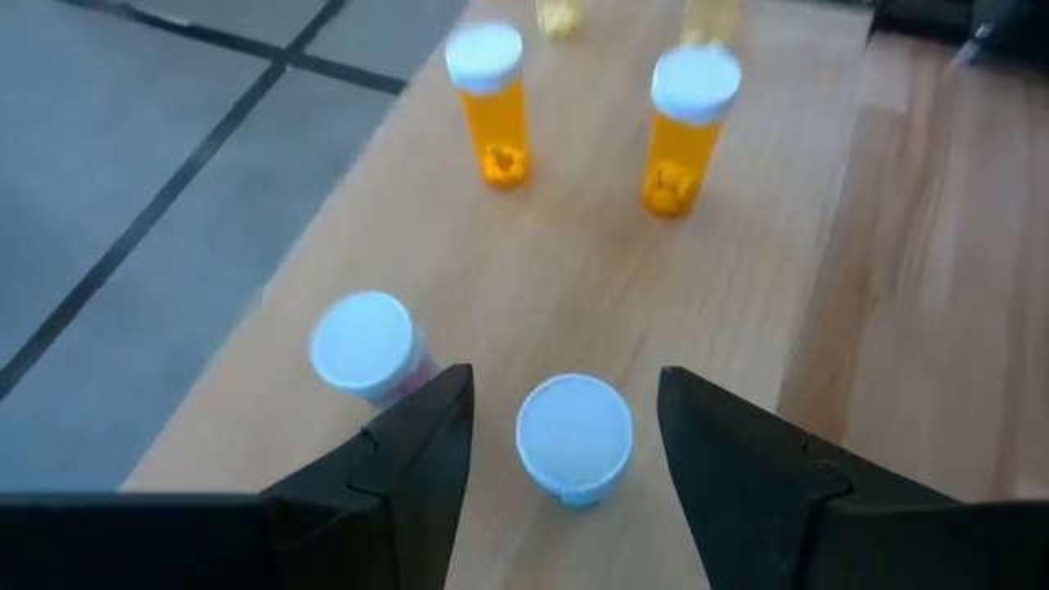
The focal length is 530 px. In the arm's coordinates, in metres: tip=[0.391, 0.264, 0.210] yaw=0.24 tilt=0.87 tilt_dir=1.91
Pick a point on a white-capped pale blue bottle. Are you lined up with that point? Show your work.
White-capped pale blue bottle: pixel (572, 441)
Spot straight below the gripper: (579, 408)
Offset right in the image ≈ -0.002 m
Offset up in the image ≈ -0.007 m
Image right, in the arm's axes = (cos(yaw), sin(yaw)) = (cos(0.24), sin(0.24)) = (0.971, 0.238)
Image up, in the arm's axes = (-sin(yaw), cos(yaw)) = (-0.238, 0.971)
Move = offset right × image right + offset up × image up = -0.002 × (0.971, 0.238) + (-0.007) × (-0.238, 0.971) = (0.000, -0.007) m
Target = tip + move = (0.391, 0.264) + (0.000, -0.007) = (0.391, 0.257) m
Length of the move = √(0.000² + (-0.007)²) = 0.007 m
Lined up (within 0.02 m)? 0.007 < 0.02, so yes
